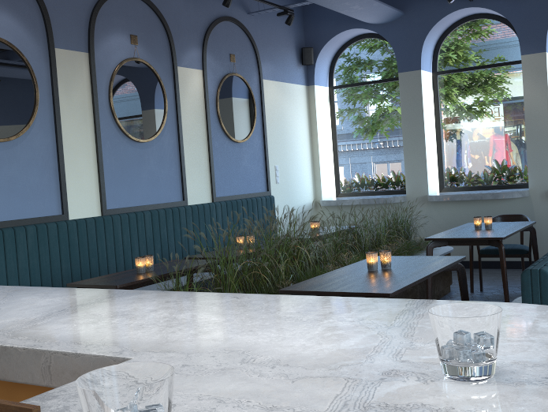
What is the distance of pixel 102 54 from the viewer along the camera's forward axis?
668cm

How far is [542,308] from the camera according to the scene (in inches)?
59.7

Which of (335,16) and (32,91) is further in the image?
(335,16)

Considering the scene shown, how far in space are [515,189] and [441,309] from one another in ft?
27.7

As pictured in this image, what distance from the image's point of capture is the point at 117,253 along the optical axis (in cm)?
665

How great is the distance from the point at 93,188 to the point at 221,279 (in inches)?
92.8

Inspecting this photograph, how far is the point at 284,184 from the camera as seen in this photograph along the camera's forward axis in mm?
9572

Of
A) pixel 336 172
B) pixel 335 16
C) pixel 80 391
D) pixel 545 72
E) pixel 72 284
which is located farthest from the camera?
pixel 336 172

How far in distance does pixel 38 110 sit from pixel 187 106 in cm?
210

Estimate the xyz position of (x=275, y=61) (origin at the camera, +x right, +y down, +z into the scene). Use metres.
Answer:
(0.02, -1.97, 9.49)

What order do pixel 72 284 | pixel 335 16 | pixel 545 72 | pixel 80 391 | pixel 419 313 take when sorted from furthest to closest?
pixel 335 16 > pixel 545 72 > pixel 72 284 > pixel 419 313 > pixel 80 391

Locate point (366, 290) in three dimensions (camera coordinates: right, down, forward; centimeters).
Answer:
(51, 46, 384)

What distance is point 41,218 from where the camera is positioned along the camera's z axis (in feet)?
19.5

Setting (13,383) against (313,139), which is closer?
(13,383)

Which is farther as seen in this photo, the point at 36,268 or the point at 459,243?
the point at 459,243

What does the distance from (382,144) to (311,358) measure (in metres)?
9.24

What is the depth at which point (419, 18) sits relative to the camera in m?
9.34

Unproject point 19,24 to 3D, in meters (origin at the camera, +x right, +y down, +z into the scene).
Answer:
(-2.14, -1.53, 5.86)

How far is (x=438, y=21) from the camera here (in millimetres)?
9221

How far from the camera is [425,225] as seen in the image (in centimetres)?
952

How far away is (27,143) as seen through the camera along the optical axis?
5892 millimetres

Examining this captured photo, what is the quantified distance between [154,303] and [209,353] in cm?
62

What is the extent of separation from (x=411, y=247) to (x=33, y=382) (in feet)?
19.9
